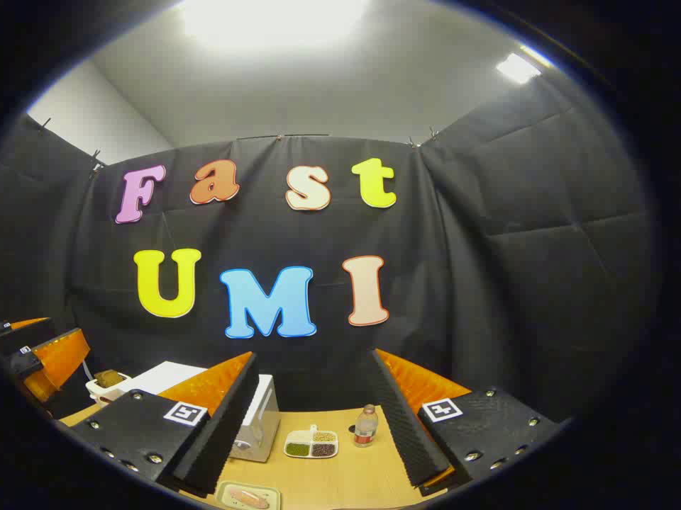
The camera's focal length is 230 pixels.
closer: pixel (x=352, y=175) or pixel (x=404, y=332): pixel (x=404, y=332)
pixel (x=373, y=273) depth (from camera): 74.5 cm
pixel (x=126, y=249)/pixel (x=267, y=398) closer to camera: pixel (x=267, y=398)
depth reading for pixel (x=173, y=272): 60.3 cm
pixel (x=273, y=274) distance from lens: 69.2 cm
